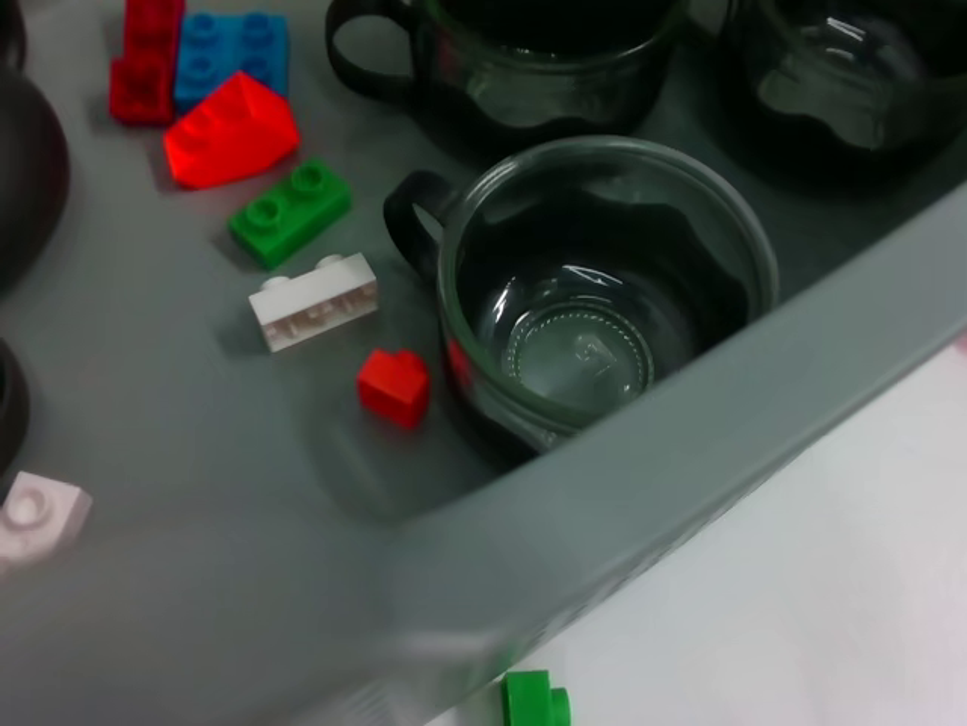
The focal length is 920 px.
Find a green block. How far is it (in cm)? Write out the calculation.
Pixel: (290, 212)
Edge pixels: (247, 247), (338, 177)
Size in the image = sqrt((338 - 247)^2 + (247 - 177)^2) = 115 px
Real size: about 3.2 cm
Distance = focal length * real size / size in the image = 920 * 3.2 / 115 = 25.6 cm
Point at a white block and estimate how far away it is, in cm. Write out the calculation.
Pixel: (315, 300)
Edge pixels: (258, 322), (374, 273)
Size in the image = sqrt((374 - 258)^2 + (322 - 273)^2) = 126 px
Real size: about 3.2 cm
Distance = focal length * real size / size in the image = 920 * 3.2 / 126 = 23.4 cm
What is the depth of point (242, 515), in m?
0.22
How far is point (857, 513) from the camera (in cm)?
23.8
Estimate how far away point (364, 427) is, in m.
0.24
